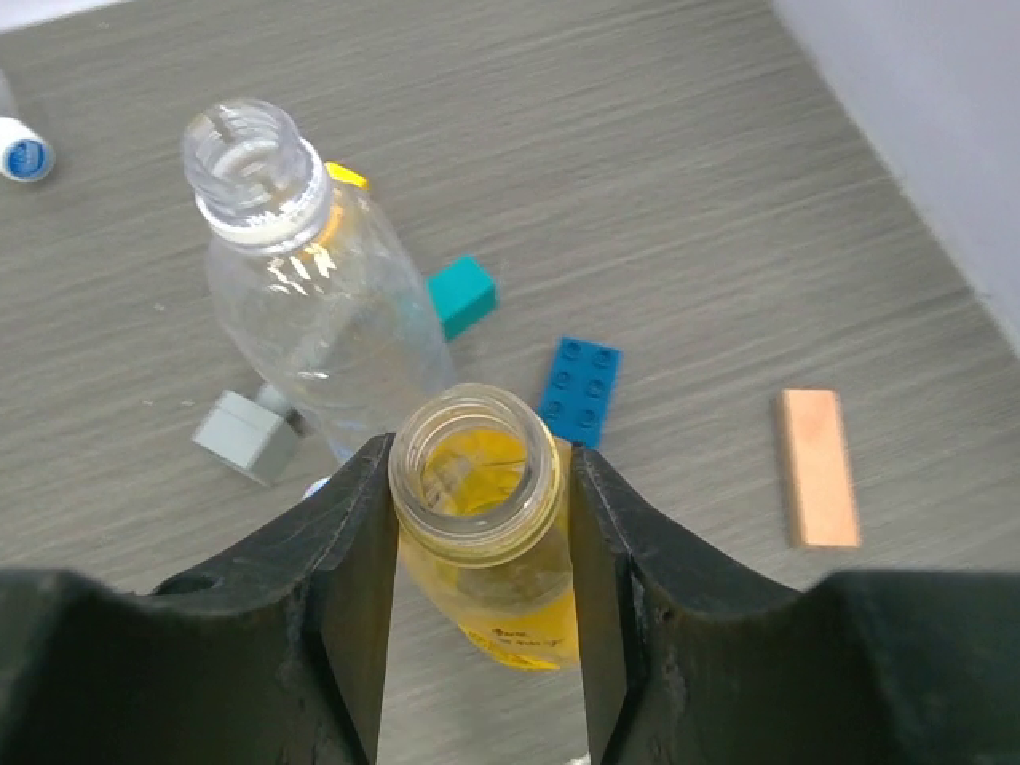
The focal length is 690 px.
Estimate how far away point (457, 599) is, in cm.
15.7
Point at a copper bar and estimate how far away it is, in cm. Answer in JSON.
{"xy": [818, 467], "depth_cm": 31.6}
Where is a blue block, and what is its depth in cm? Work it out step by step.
Pixel: (578, 387)
Opposite edges: (547, 382), (610, 400)
Apparent size = √((610 − 547)² + (400 − 382)²) = 66 px
True size ≈ 3.1 cm
Depth = focal length × true size ÷ apparent size = 690 × 3.1 ÷ 66 = 32.4 cm
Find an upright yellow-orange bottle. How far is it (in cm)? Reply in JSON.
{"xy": [498, 550], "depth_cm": 13.9}
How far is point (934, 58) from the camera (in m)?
0.378
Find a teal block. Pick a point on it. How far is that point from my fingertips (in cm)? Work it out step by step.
Where the fingertips would meet: at (485, 462), depth ≈ 14.9 cm
Teal block: at (462, 296), depth ≈ 35.1 cm
Ahead = object depth − fingertip depth = 35.1 − 14.9 = 20.2 cm
Right of the fingertips ≈ -1.6 cm
Down from the fingertips ≈ -6.1 cm
Distance = √(ahead² + right² + down²) = √(20.2² + (-1.6)² + (-6.1)²) = 21.2 cm
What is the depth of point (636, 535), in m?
0.093
